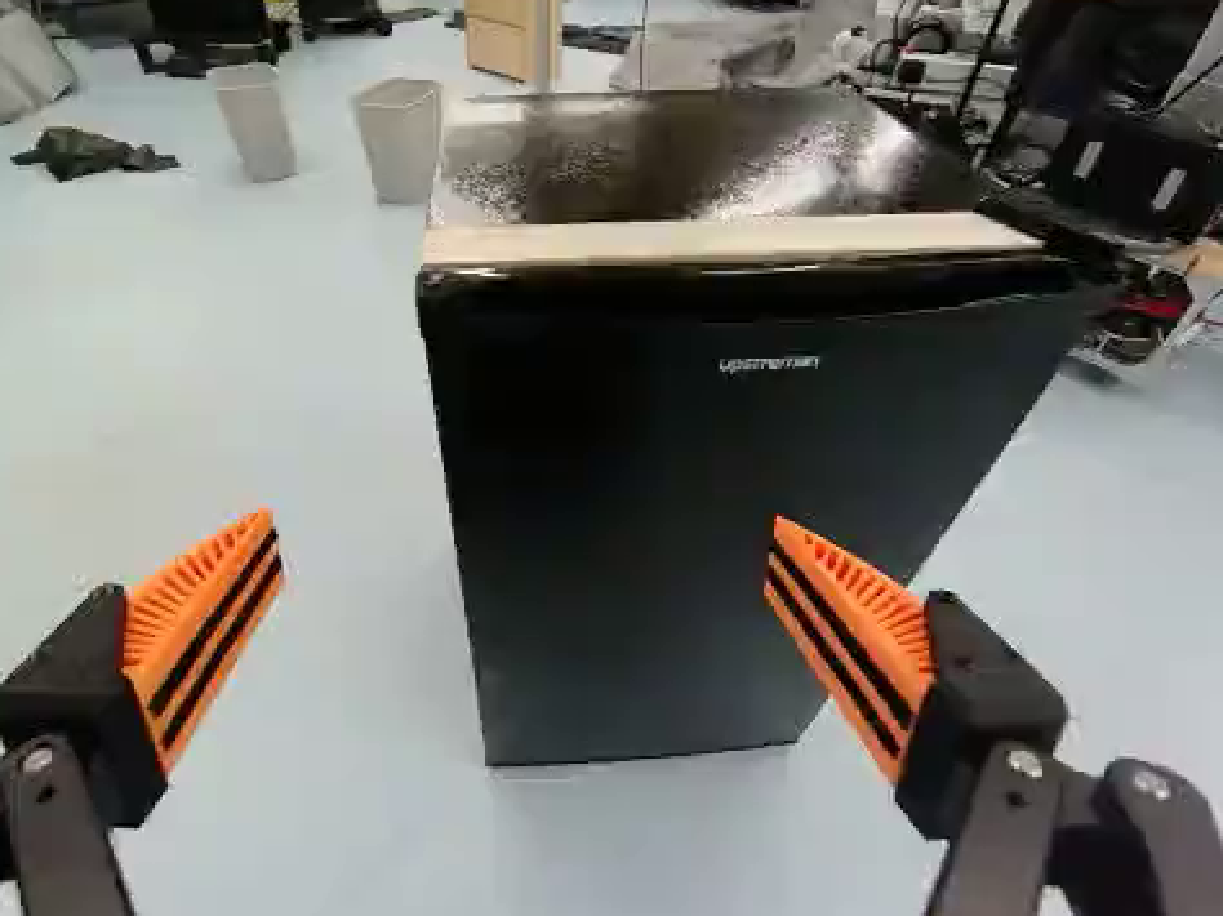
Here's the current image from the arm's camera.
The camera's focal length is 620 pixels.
the small fridge width across ... 46 centimeters
the small fridge longest visible dimension ... 84 centimeters
depth of the wooden cabinet ... 319 centimeters
